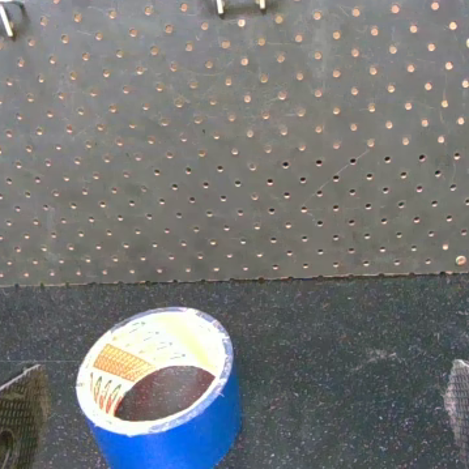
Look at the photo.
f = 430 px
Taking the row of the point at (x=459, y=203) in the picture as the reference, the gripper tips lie below it.
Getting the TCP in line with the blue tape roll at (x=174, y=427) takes 0.036 m to the left and 0.101 m down.
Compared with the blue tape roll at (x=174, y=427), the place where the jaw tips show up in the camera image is higher.
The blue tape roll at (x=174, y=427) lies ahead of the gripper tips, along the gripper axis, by 0.061 m.
